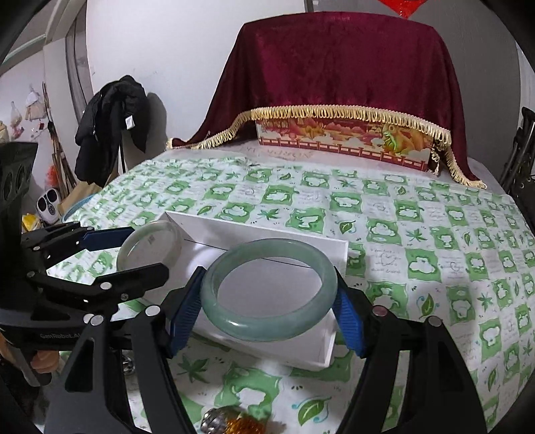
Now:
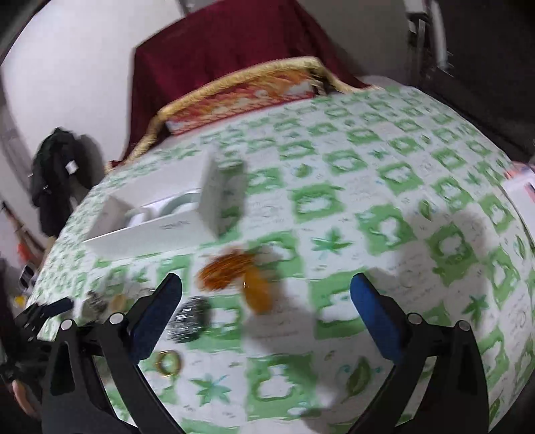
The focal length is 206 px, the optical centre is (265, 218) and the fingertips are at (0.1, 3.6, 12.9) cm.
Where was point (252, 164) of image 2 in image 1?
[376, 267]
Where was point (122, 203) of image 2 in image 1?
[185, 233]
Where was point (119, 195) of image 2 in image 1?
[184, 222]
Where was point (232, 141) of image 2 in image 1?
[346, 204]
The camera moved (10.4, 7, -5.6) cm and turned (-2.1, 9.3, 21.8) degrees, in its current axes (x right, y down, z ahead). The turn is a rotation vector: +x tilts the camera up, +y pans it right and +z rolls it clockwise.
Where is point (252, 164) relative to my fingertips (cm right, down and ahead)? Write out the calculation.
Match in image 1: (376, 267)
Lens distortion: too large to triangulate
Estimated depth ≈ 25.3 cm
Right of the camera = (x - centre x) · depth / focal length = (252 - 265) · 25.3 / 206 = -1.6 cm
Down from the camera = (y - centre y) · depth / focal length = (164 - 218) · 25.3 / 206 = -6.6 cm
Offset = (right, down, depth) - fingertips = (-1.6, -6.6, 25.3) - (0.1, 3.6, 12.9) = (-1.7, -10.2, 12.4) cm
Is that point where the fingertips would close? no
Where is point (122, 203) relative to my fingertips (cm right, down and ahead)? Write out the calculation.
Match in image 1: (185, 233)
Lens distortion: too large to triangulate
Estimated depth ≈ 26.1 cm
Right of the camera ≈ -22.0 cm
Down from the camera ≈ -2.3 cm
Offset = (right, down, depth) - fingertips = (-22.0, -2.3, 26.1) - (0.1, 3.6, 12.9) = (-22.1, -5.9, 13.2) cm
Is that point where the fingertips would close? no
